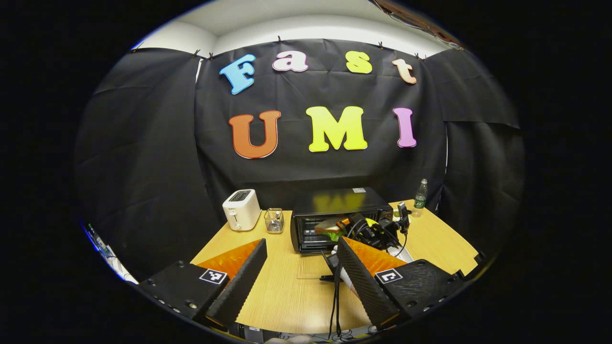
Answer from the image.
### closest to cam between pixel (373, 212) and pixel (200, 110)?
pixel (373, 212)

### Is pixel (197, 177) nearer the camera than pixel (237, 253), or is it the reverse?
pixel (237, 253)

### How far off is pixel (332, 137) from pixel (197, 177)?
78.6 cm

